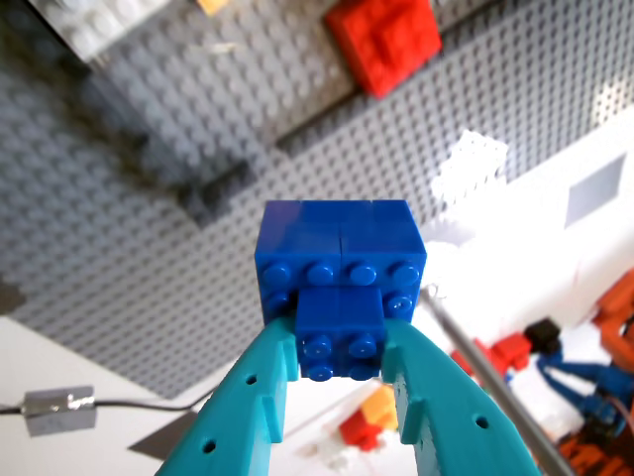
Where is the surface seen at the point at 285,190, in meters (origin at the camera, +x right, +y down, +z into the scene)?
(-0.010, -0.034, 0.178)

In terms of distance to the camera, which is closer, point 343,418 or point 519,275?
point 519,275

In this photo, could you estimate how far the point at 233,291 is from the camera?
8.42 inches

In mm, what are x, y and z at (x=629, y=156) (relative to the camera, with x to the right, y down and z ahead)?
(251, -81, 291)

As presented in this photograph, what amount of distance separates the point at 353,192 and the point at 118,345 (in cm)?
15.2

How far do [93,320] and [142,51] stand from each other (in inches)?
5.17

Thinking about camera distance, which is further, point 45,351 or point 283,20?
point 45,351

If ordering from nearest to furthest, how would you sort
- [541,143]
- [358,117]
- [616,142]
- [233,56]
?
[233,56]
[358,117]
[541,143]
[616,142]

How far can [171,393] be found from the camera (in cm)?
24.6

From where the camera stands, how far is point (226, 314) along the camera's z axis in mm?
222

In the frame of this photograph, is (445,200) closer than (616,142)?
Yes

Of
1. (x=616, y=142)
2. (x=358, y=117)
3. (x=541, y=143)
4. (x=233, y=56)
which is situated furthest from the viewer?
(x=616, y=142)

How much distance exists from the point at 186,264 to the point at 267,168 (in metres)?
0.07

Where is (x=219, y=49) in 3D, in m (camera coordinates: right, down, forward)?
(-0.031, -0.077, 0.136)

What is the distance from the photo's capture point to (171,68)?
0.444 feet

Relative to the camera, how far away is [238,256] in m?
0.20

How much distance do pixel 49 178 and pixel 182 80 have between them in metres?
0.06

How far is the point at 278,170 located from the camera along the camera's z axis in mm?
170

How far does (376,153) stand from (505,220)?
137 millimetres

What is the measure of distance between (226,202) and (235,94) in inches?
1.68

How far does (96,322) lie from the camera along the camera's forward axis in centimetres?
19.3

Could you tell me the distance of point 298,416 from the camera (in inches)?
13.37

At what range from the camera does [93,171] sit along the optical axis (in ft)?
0.48
